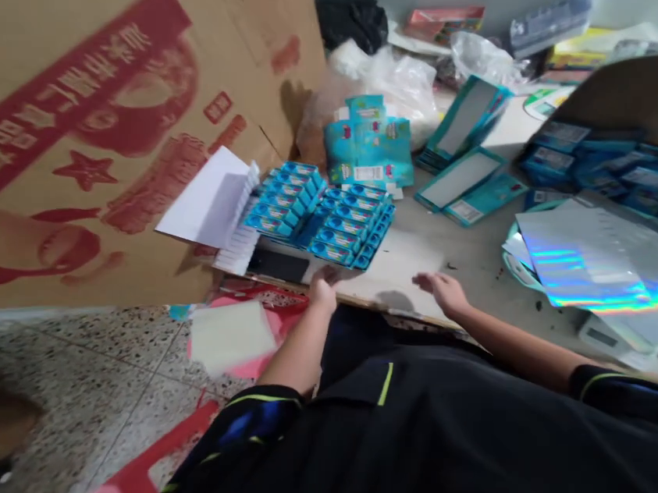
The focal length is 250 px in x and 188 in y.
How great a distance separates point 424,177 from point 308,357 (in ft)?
2.15

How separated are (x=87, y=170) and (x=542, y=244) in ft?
2.54

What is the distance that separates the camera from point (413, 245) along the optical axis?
0.63 metres

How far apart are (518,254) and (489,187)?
264 mm

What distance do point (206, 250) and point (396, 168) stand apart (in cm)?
55.4

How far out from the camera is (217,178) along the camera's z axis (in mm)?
529

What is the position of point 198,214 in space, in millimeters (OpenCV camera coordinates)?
(-263, -87, 532)

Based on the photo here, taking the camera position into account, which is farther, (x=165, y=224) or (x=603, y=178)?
(x=603, y=178)

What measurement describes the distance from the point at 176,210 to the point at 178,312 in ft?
3.08

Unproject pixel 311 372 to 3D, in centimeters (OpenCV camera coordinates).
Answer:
(-2.5, 25.6, 40.0)

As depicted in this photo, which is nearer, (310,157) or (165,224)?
(165,224)

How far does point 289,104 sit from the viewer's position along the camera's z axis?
0.64m

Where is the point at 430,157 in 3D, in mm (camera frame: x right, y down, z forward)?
(286, -331, 661)

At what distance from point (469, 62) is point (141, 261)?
1052 mm

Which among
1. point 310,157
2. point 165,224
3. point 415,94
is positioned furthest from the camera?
point 310,157

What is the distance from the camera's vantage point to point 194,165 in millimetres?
475

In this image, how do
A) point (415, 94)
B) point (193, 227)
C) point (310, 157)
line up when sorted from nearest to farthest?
point (193, 227) → point (415, 94) → point (310, 157)

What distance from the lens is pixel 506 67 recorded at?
64.5 centimetres

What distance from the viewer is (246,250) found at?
0.63 metres

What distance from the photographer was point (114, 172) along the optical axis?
14.78 inches

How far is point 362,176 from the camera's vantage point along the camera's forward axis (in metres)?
0.65

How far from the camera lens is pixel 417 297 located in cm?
59.0

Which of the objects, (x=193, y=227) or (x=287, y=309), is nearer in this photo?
(x=193, y=227)
